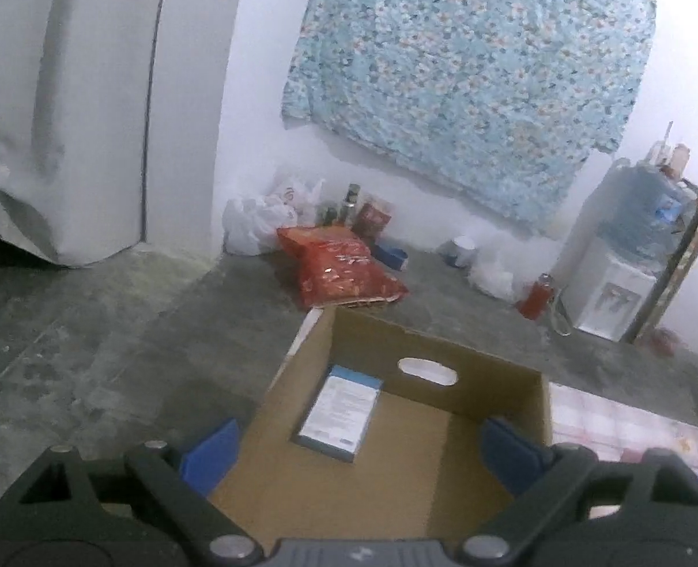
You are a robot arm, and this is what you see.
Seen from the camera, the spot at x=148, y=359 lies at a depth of 1064 mm.
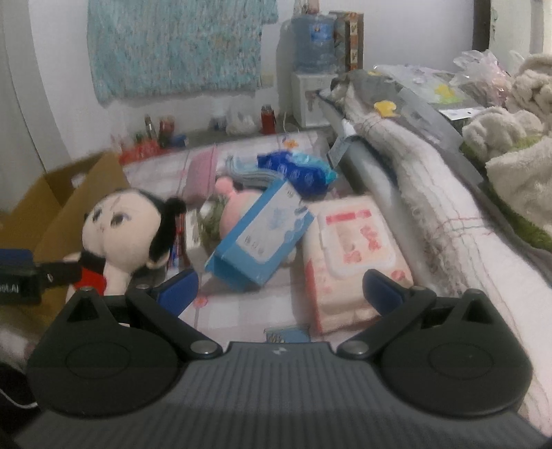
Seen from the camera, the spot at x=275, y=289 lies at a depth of 318 mm.
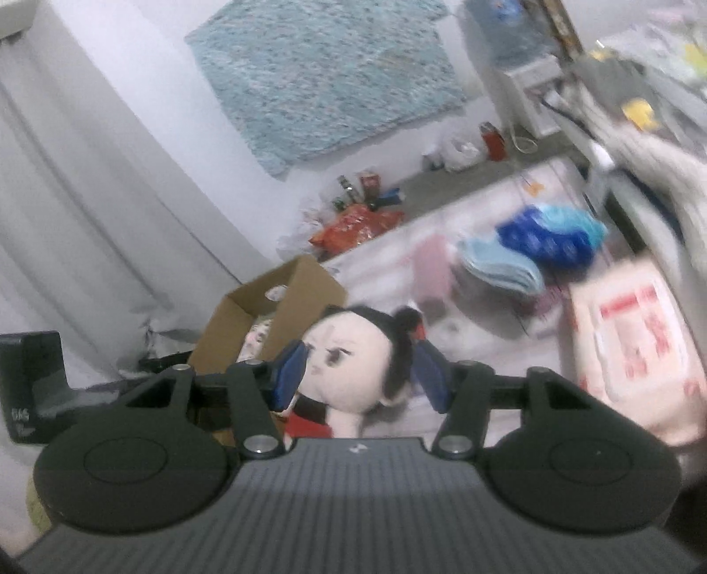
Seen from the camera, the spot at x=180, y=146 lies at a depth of 1416 mm.
